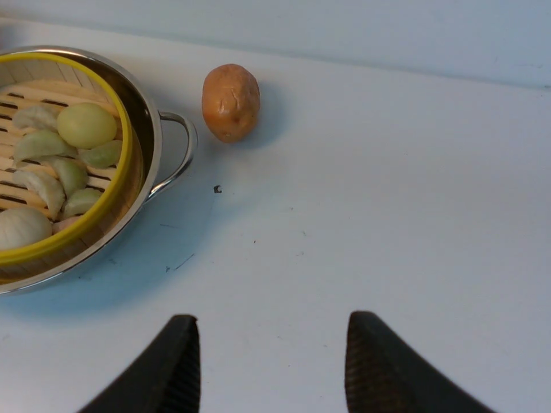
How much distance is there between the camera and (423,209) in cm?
52.8

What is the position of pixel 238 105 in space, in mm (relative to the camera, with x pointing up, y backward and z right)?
(101, -525, -37)

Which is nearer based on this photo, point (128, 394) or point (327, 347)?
point (128, 394)

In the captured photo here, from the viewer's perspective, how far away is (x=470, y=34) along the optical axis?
566mm

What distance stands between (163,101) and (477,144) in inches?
13.78

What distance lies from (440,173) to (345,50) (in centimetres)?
18.6

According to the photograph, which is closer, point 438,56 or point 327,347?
point 327,347

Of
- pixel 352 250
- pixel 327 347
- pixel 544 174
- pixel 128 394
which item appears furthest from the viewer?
pixel 544 174

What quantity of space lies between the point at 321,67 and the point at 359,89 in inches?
2.12

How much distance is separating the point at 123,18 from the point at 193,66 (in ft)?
0.371

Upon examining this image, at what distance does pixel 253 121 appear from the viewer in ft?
1.793

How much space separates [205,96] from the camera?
0.536m

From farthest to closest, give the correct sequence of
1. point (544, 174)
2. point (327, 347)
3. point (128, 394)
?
1. point (544, 174)
2. point (327, 347)
3. point (128, 394)

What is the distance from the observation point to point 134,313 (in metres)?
0.471

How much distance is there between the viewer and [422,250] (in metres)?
0.506

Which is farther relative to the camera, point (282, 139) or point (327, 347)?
point (282, 139)

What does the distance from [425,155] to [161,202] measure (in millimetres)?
282

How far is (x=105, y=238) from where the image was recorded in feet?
1.402

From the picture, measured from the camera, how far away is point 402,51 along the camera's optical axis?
0.604 m

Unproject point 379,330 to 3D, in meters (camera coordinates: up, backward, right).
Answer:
(-0.025, -0.104, 0.021)

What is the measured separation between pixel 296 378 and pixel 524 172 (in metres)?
0.318

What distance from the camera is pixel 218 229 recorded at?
0.515 metres

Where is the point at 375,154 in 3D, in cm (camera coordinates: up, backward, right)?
(5.5, -56.1, 10.6)
